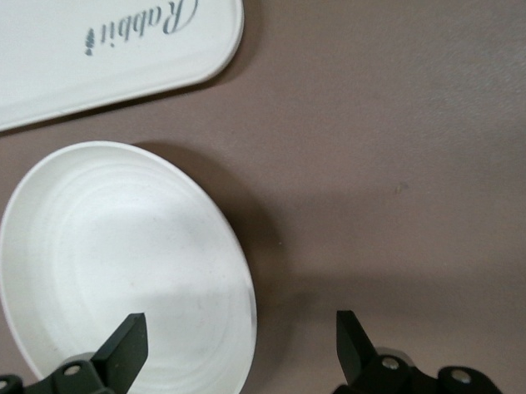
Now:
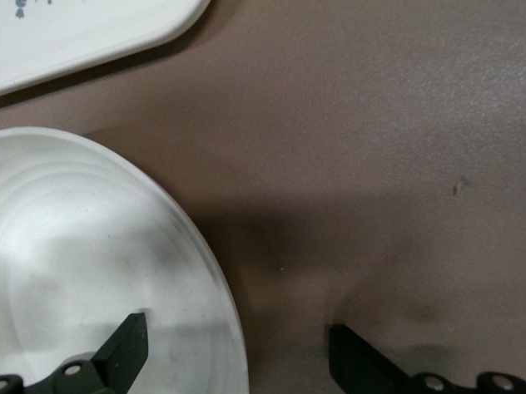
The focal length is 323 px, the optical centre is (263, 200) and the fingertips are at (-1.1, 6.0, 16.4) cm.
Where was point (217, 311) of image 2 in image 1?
[234, 272]
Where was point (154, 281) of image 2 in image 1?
[187, 251]
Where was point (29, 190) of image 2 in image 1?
[93, 184]
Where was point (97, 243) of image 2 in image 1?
[145, 223]
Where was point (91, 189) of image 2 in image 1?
[142, 184]
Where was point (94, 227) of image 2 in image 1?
[143, 212]
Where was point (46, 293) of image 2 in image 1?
[104, 261]
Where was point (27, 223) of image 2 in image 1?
[90, 208]
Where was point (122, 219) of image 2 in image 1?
[165, 206]
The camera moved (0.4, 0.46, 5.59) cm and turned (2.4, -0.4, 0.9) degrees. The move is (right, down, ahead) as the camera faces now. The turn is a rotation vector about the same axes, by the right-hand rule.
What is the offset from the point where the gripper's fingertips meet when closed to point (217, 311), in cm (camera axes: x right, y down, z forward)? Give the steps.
Match in image 1: (234, 272)
Lens distortion: small
With the camera's turn undone = (234, 272) rotated by (-2.4, 0.4, -0.9) degrees = (237, 287)
Disparity in y = 287 − 311 = -24 px
Pixels from centre = 287 − 200 = 87 px
Depth = (focal length × move down − pixels from centre × move ahead) / disparity = (323 × 0.46 − 87 × 5.59) / (-24) = (148.58 − 486.33) / (-24) = -337.75 / (-24) = 14.1 cm
Right of the camera = (x − centre x) × depth / focal length = (217 − 263) × 14.1 / 323 = -2.0 cm
Down from the camera = (y − centre y) × depth / focal length = (311 − 200) × 14.1 / 323 = 4.8 cm
Offset = (right, down, depth) − fingertips = (-2.0, 4.8, 14.1) − (-1.1, 6.0, 16.4) = (-0.9, -1.2, -2.3) cm
Would closing now pinch that exact spot? maybe
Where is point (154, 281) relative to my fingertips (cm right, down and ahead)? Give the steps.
Match in image 1: (187, 251)
Lens distortion: small
With the camera's turn undone = (187, 251) rotated by (-2.4, 0.4, -0.9) degrees = (190, 266)
Disparity in x = 190 − 154 = 36 px
Pixels from centre = 190 − 263 = -73 px
Depth = (focal length × move right − pixels from centre × move ahead) / disparity = (323 × 0.4 − (-73) × 5.59) / 36 = (129.2 − (-408.07)) / 36 = 537.27 / 36 = 14.9 cm
Right of the camera = (x − centre x) × depth / focal length = (154 − 263) × 14.9 / 323 = -5.0 cm
Down from the camera = (y − centre y) × depth / focal length = (281 − 200) × 14.9 / 323 = 3.7 cm
Offset = (right, down, depth) − fingertips = (-5.0, 3.7, 14.9) − (-1.1, 6.0, 16.4) = (-3.9, -2.3, -1.5) cm
Would closing now pinch that exact spot? no
